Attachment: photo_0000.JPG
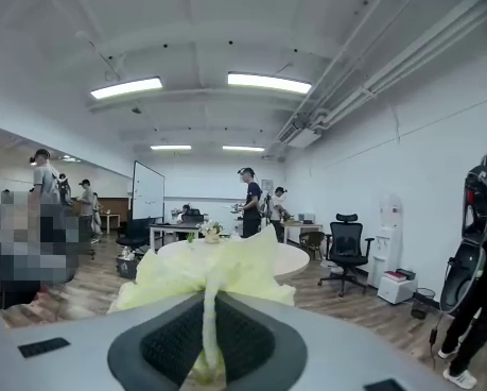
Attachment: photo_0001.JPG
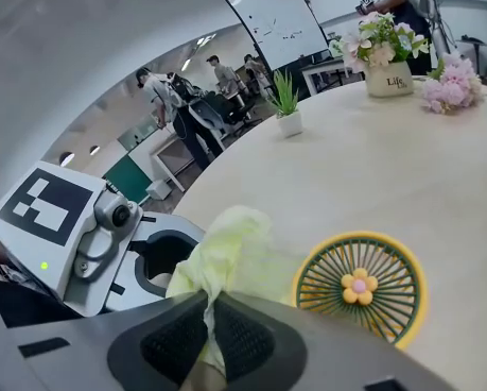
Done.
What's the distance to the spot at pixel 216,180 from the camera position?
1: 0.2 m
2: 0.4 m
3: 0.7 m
2
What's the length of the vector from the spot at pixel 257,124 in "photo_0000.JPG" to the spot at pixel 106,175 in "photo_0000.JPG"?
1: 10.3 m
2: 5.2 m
2
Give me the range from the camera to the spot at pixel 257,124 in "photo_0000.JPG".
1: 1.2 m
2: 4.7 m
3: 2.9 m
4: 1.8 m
2
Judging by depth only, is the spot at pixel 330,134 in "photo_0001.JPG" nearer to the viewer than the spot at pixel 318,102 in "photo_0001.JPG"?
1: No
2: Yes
2
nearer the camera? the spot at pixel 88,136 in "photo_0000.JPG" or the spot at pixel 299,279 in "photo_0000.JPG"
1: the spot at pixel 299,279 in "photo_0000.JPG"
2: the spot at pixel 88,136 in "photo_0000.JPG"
1
